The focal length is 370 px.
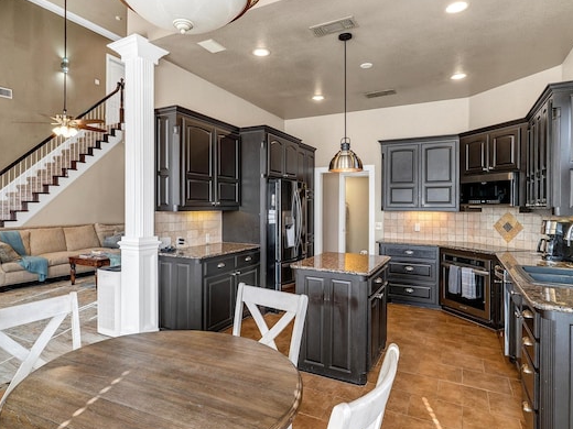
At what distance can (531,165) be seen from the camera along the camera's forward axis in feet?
13.2

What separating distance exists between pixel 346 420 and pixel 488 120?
542 centimetres

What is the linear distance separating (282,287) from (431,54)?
130 inches

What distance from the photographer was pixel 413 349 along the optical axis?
147 inches

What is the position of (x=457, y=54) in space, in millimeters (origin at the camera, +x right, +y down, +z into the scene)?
(1788, -1682, 4023)

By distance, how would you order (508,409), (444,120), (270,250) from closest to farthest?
(508,409) < (270,250) < (444,120)

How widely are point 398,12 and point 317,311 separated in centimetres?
257

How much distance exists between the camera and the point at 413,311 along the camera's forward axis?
5.04 m

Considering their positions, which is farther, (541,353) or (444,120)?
(444,120)

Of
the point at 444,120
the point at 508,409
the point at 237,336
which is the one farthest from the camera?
the point at 444,120

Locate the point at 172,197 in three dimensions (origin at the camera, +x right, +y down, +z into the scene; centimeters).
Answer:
(-121, -18, 382)

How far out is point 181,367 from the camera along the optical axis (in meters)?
1.40

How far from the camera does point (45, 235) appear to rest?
696 cm

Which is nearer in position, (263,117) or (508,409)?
(508,409)

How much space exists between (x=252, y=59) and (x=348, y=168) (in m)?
1.69

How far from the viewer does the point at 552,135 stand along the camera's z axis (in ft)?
10.7

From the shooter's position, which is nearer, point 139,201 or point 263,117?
point 139,201

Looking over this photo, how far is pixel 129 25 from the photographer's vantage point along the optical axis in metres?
3.68

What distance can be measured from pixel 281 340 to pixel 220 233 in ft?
6.00

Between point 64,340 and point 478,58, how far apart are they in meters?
5.31

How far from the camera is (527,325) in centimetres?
238

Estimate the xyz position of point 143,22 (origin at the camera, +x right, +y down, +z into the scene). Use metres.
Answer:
(-1.42, -1.91, 3.59)

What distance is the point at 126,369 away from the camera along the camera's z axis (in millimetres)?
1374
